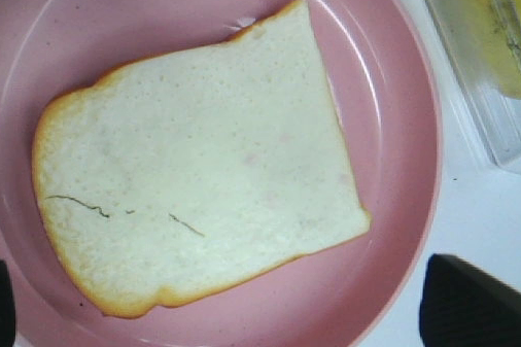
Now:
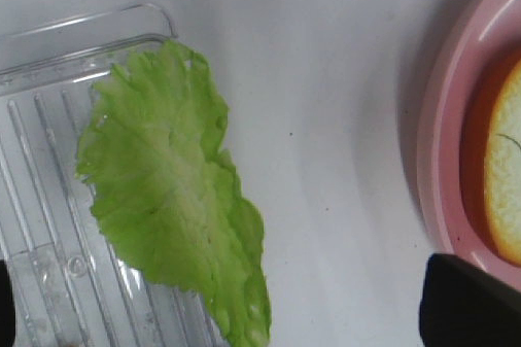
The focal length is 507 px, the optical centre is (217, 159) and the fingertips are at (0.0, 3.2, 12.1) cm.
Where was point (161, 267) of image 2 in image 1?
out of view
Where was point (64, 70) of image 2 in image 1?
out of view
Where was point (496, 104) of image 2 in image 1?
[34, 168]
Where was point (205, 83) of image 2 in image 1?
out of view
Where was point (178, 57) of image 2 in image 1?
out of view
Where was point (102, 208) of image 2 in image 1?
out of view
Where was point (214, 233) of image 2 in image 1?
out of view
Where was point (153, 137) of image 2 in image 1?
out of view
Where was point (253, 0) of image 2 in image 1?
out of view
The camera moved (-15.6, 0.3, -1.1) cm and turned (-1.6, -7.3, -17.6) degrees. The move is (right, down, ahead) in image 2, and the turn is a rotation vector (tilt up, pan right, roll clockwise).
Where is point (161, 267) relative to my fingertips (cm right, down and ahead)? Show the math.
Same point in image 1: out of view, so can't triangulate
Depth ≈ 22.2 cm
Right of the camera = (x - centre x) * depth / focal length = (161 - 217) * 22.2 / 507 = -2.5 cm
Down from the camera = (y - centre y) * depth / focal length = (267 - 159) * 22.2 / 507 = 4.7 cm
From the fingertips = (right, down, depth) - fingertips = (-2.5, 4.7, 22.2) - (0.0, 3.2, 12.1) = (-2.5, 1.5, 10.1) cm
If I closed now, would that point be between the fingertips? no
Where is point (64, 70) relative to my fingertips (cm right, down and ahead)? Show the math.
Same point in image 1: out of view, so can't triangulate
Depth ≈ 21.5 cm
Right of the camera = (x - centre x) * depth / focal length = (64 - 217) * 21.5 / 507 = -6.5 cm
Down from the camera = (y - centre y) * depth / focal length = (70 - 159) * 21.5 / 507 = -3.8 cm
From the fingertips = (right, down, depth) - fingertips = (-6.5, -3.8, 21.5) - (0.0, 3.2, 12.1) = (-6.5, -7.0, 9.4) cm
If I closed now, would that point be between the fingertips? no
